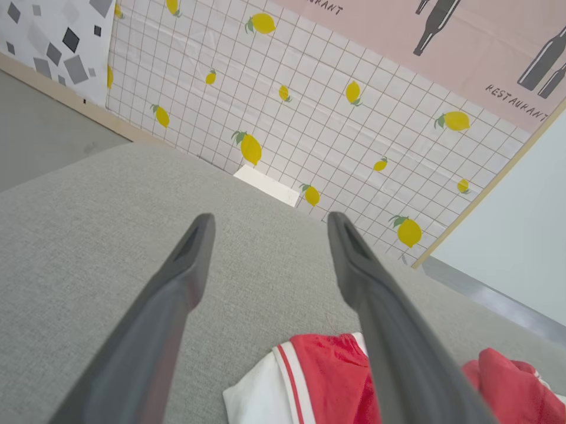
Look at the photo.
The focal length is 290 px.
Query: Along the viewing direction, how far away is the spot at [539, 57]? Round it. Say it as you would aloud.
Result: seventy centimetres
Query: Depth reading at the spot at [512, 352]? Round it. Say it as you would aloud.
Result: forty-one centimetres
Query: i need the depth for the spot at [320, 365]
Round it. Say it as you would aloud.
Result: twenty-five centimetres
